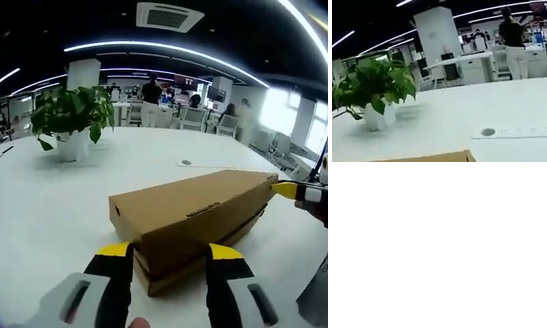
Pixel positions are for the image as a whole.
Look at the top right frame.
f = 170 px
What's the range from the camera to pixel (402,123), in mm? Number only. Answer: 681
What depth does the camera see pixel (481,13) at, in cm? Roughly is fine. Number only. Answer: 578
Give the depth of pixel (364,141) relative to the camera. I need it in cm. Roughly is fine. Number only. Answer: 60
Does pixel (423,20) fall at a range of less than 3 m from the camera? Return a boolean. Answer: False
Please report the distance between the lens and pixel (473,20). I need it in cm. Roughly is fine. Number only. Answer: 597
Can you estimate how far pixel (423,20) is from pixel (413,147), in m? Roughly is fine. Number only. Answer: 5.78
